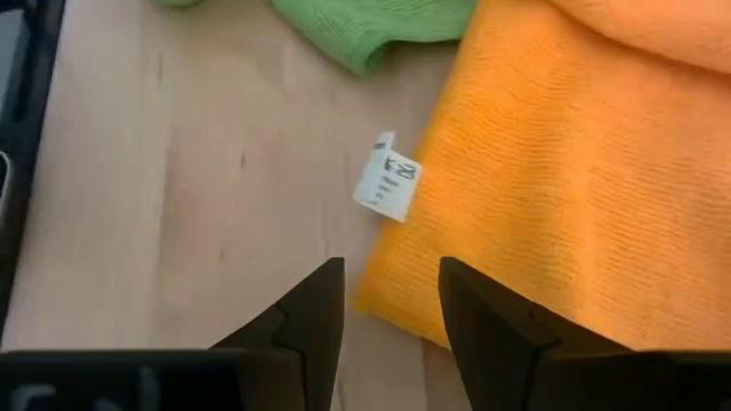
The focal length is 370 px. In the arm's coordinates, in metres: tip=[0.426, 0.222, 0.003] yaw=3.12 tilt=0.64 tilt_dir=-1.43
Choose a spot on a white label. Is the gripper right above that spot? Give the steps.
White label: at (388, 182)
Going straight down, the gripper lands at: (401, 273)
Offset right in the picture ≈ -0.004 m
Offset up in the picture ≈ 0.029 m
Picture right, in the arm's axes = (cos(yaw), sin(yaw)) = (cos(3.12), sin(3.12)) = (-1.000, 0.022)
Picture up, in the arm's axes = (-sin(yaw), cos(yaw)) = (-0.022, -1.000)
Move = offset right × picture right + offset up × picture up = -0.004 × (-1.000, 0.022) + 0.029 × (-0.022, -1.000) = (0.003, -0.029) m
Target = tip + move = (0.426, 0.222) + (0.003, -0.029) = (0.429, 0.193) m
Distance to move = √(0.003² + (-0.029)²) = 0.029 m
Lined up (within 0.02 m)? 0.029 ≥ 0.02, so no
